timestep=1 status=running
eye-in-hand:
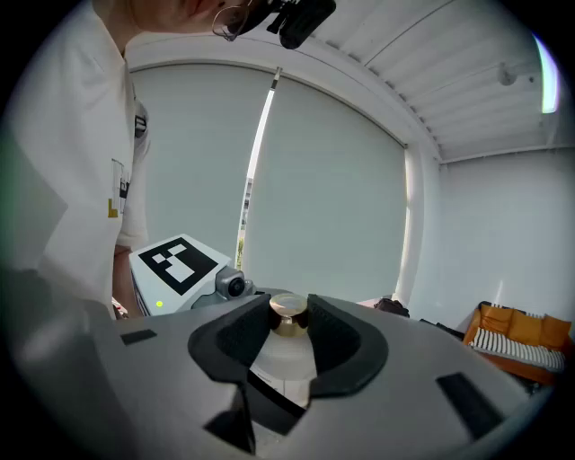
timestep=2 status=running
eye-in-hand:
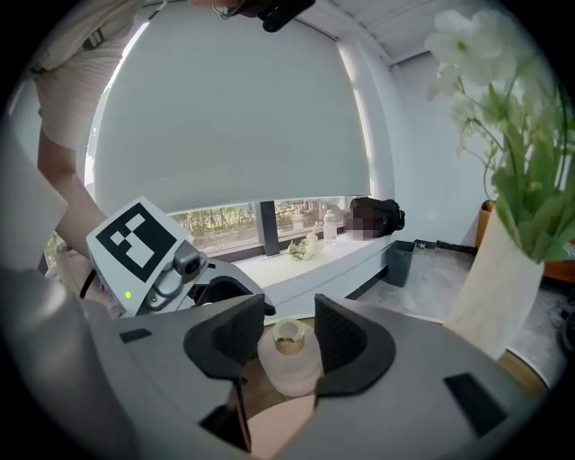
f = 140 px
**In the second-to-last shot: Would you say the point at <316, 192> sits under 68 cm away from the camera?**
no

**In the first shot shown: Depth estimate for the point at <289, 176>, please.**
88.5 cm

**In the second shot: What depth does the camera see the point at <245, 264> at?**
64.1 cm

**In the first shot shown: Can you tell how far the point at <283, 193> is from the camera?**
87.5 cm

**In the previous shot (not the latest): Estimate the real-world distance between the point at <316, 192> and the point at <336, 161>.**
34.3 cm

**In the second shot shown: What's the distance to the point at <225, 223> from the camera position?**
74.2 cm

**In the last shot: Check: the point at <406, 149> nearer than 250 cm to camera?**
yes

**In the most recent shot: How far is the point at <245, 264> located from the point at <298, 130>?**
78.7 cm

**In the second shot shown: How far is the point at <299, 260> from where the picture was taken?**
63.9 cm

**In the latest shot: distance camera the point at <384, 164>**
93.3 cm

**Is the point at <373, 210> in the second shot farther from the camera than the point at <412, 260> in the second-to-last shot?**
no

